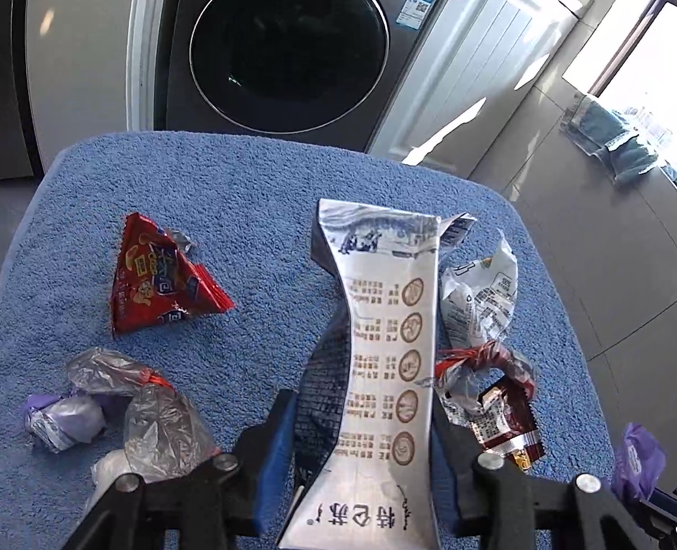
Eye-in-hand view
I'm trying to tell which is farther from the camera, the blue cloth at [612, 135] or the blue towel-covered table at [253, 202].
The blue cloth.
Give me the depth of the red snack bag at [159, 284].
19.6cm.
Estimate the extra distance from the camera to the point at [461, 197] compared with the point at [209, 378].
21.6cm.
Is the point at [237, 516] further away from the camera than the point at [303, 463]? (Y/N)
N.
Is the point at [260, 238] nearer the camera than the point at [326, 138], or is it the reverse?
The point at [260, 238].
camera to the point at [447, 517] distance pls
6.5cm.
